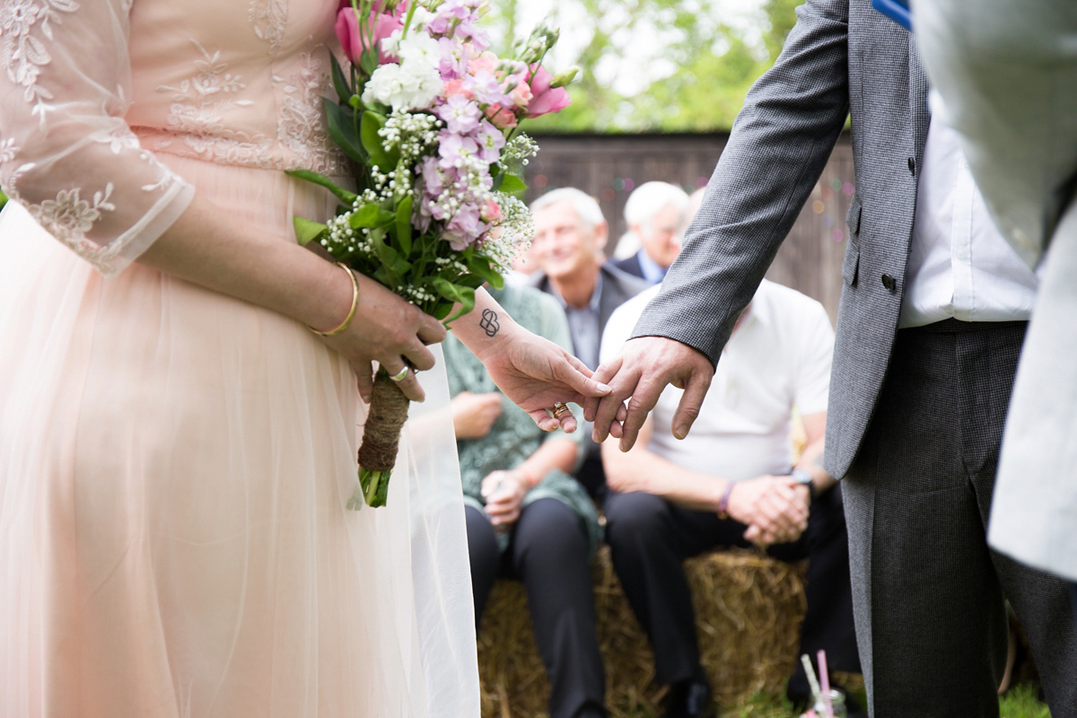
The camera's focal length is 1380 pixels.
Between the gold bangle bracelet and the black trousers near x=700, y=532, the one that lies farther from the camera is the black trousers.
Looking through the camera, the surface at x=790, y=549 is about 2.4 m away.
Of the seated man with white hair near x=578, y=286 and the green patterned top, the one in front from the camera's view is the green patterned top.
